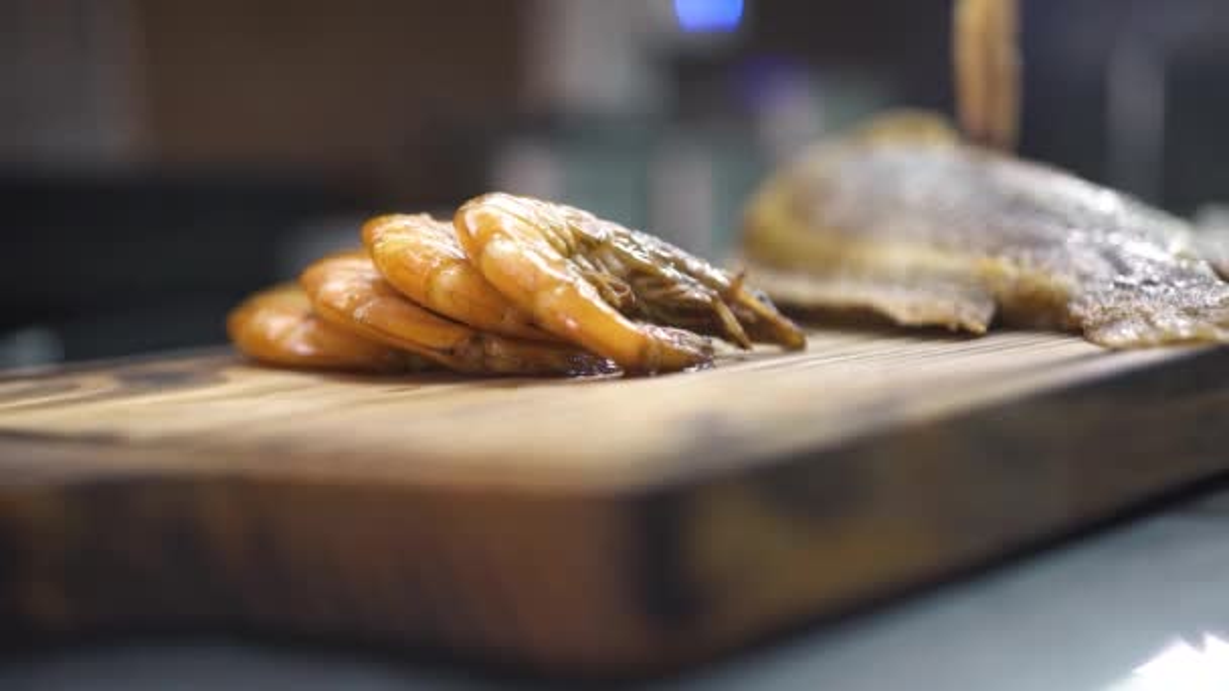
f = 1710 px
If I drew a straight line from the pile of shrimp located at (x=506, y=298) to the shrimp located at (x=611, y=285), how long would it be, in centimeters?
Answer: Just about 2.8 centimeters.
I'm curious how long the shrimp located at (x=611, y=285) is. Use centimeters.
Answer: Estimated 9.7 centimeters.
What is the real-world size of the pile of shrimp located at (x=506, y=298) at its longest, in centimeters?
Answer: Estimated 14.2 centimeters.
